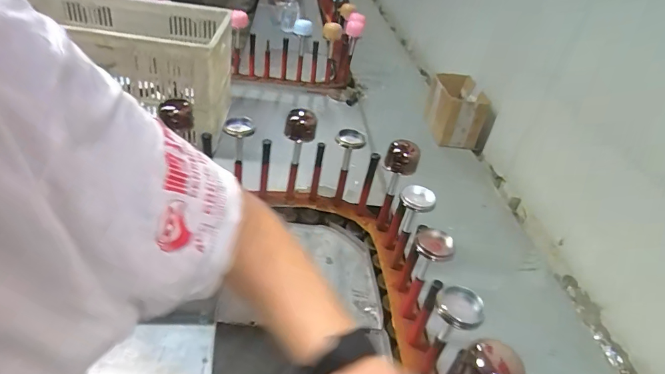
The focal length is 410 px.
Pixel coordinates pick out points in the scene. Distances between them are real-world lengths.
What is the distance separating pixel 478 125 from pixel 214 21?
0.771 metres

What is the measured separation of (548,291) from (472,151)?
20.18 inches

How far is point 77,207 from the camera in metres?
0.195

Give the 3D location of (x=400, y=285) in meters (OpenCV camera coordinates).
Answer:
(0.119, 0.172, 0.719)

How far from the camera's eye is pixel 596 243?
0.796 meters

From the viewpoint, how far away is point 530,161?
41.08 inches

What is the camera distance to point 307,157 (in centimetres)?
86.3

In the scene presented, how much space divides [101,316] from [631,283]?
2.642 feet

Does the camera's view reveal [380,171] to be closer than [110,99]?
No

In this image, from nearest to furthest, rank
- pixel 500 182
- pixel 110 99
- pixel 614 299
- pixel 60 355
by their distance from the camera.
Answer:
1. pixel 60 355
2. pixel 110 99
3. pixel 614 299
4. pixel 500 182

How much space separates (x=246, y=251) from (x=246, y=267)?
14 mm

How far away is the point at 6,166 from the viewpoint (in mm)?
161

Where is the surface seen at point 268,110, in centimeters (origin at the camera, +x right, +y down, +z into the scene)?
(-20.0, -23.9, 129.0)

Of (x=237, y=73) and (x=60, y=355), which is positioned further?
(x=237, y=73)

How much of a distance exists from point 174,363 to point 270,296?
1.780 feet

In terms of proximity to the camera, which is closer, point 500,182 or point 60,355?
point 60,355

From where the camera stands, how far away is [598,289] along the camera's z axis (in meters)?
0.774

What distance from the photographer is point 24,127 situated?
0.543ft

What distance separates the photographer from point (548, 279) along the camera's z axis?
848mm

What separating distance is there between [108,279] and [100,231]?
0.031m

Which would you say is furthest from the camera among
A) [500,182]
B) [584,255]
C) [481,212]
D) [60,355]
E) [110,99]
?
[500,182]

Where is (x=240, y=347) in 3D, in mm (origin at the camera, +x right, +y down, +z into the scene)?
(-143, 251, 646)

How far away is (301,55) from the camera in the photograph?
1371mm
